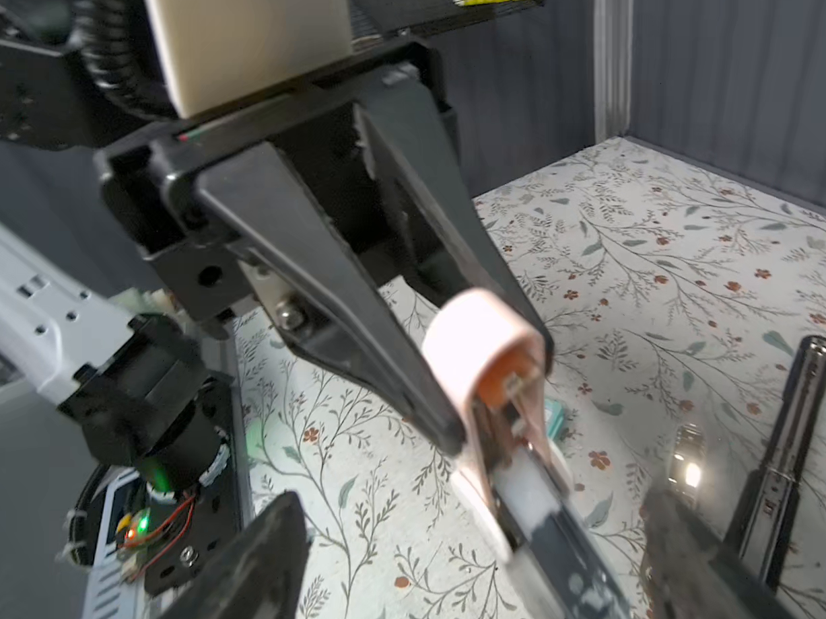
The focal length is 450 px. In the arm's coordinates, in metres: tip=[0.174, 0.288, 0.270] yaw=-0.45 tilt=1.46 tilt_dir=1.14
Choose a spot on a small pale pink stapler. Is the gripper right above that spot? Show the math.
Small pale pink stapler: at (485, 365)
Spot straight below the gripper: below the image
Offset right in the image ≈ 0.006 m
Offset up in the image ≈ 0.010 m
Image right, in the arm's axes = (cos(yaw), sin(yaw)) = (cos(-0.45), sin(-0.45)) = (0.900, -0.435)
Image up, in the arm's axes = (-sin(yaw), cos(yaw)) = (0.435, 0.900)
Move = offset right · image right + offset up · image up = 0.006 · (0.900, -0.435) + 0.010 · (0.435, 0.900) = (0.010, 0.006) m
Goal = tip + move = (0.174, 0.288) + (0.010, 0.006) = (0.184, 0.294) m
Length of the move = √(0.010² + 0.006²) = 0.012 m
Lined up (within 0.02 m)? 0.012 < 0.02, so yes
